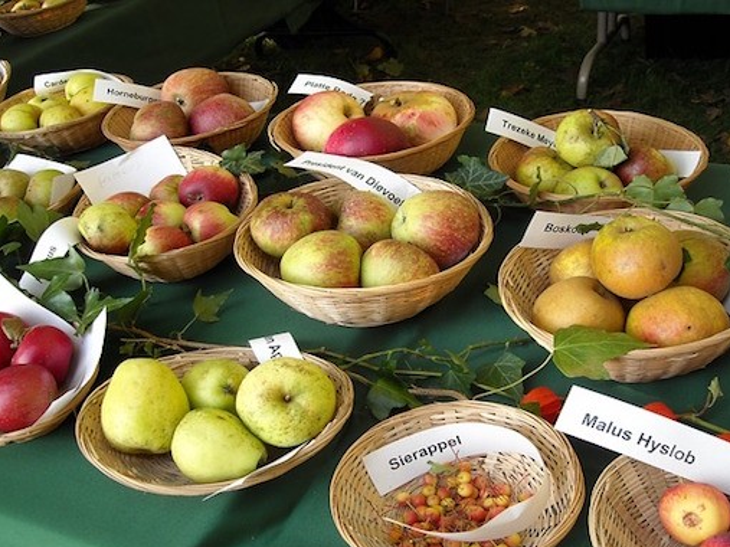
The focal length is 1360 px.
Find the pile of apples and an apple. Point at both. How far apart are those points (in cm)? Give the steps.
Pile of apples: pixel (365, 236), depth ≈ 128.5 cm
Apple: pixel (285, 400), depth ≈ 108.1 cm
Offset in the image plane ≈ 15.3 cm
Depth offset = 128.5 − 108.1 = 20.4 cm
Total distance = √(offset in the image plane² + depth offset²) = √(15.3² + 20.4²) = 25.5 cm
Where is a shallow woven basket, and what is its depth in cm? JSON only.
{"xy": [166, 468], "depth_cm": 110.0}
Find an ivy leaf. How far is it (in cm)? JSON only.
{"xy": [589, 350], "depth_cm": 105.1}
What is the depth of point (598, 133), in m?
1.365
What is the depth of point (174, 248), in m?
1.317
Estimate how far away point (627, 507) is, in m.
0.995
